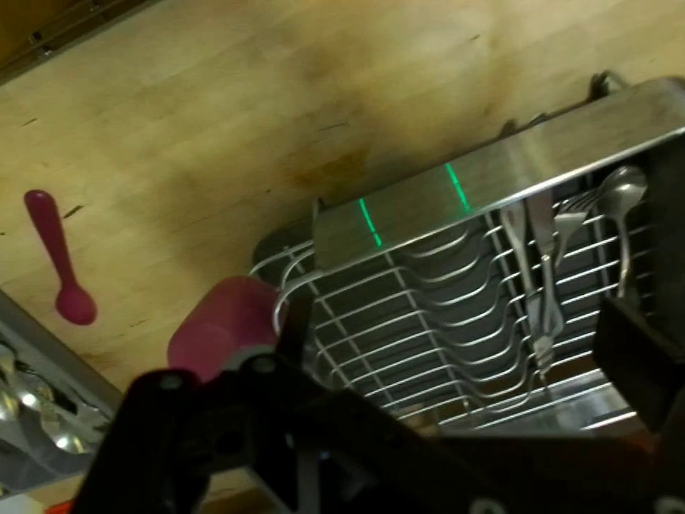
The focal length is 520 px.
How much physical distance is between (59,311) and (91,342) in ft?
0.172

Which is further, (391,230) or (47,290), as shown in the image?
(47,290)

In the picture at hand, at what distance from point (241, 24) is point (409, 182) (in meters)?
0.161

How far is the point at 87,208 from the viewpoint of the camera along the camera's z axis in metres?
0.447

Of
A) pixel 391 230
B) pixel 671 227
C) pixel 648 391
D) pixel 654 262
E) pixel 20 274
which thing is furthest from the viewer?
pixel 20 274

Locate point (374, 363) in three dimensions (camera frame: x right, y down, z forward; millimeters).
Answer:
(33, 110, 539)

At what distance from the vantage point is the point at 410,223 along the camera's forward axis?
0.355 meters

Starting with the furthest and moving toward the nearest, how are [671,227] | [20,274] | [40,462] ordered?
[40,462]
[20,274]
[671,227]

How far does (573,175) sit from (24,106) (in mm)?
385

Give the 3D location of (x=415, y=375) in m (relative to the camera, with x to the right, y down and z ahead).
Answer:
(0.078, 0.127, 0.557)

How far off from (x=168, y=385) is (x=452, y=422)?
0.532 meters

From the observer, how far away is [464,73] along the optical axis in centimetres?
40.0

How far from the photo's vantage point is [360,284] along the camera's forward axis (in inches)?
18.76

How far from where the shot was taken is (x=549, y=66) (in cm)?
40.2

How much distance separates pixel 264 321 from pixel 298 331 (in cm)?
26.5

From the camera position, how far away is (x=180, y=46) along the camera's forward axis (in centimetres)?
37.1

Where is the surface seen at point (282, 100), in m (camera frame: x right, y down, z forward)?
(-0.046, -0.120, 0.402)

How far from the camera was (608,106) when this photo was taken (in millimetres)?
358

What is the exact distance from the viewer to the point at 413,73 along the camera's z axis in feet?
1.302

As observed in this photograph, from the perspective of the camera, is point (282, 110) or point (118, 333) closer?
point (282, 110)

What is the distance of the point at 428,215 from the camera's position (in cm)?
35.2

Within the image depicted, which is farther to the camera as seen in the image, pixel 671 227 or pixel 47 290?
pixel 47 290
